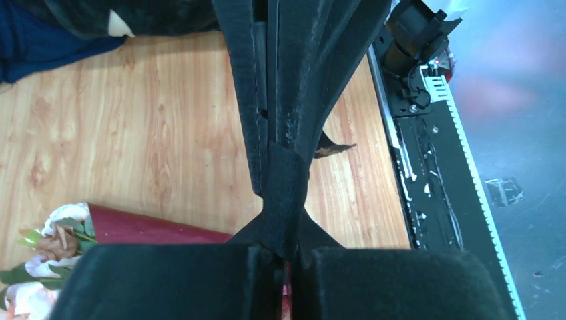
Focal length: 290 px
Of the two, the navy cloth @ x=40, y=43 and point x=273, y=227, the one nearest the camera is point x=273, y=227.
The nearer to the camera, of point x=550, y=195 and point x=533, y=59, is point x=550, y=195.
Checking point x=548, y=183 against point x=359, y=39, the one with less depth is point x=359, y=39.
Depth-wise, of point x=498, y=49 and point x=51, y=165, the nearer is point x=51, y=165.
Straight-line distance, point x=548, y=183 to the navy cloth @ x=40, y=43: 86.4 cm.
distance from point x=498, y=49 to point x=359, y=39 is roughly 62.2 cm
